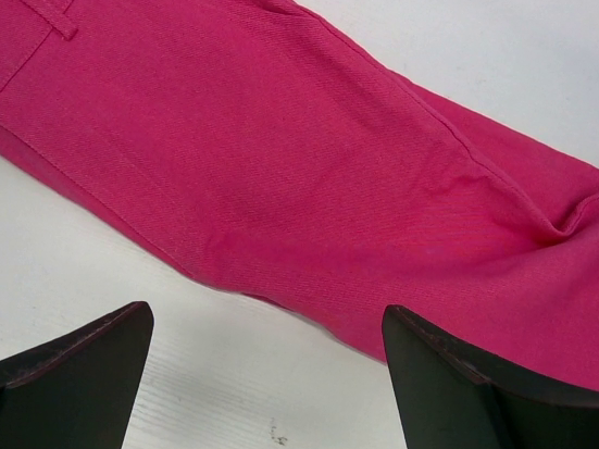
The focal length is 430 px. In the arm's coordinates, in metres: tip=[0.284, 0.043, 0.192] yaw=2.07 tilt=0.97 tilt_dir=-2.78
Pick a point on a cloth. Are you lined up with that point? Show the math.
Cloth: pixel (223, 126)
Spot straight below the gripper: (230, 302)
Gap right in the picture ≈ -0.009 m
Gap up in the picture ≈ 0.130 m
Picture right, in the arm's axes = (cos(yaw), sin(yaw)) = (cos(2.07), sin(2.07)) = (-0.479, 0.878)
Picture up, in the arm's axes = (-sin(yaw), cos(yaw)) = (-0.878, -0.479)
Move = gap right × picture right + gap up × picture up = -0.009 × (-0.479, 0.878) + 0.130 × (-0.878, -0.479) = (-0.110, -0.070) m
Target = tip + move = (0.284, 0.043) + (-0.110, -0.070) = (0.174, -0.027) m
Length of the move = √((-0.110)² + (-0.070)²) = 0.130 m
Lined up (within 0.02 m)? 0.130 ≥ 0.02, so no
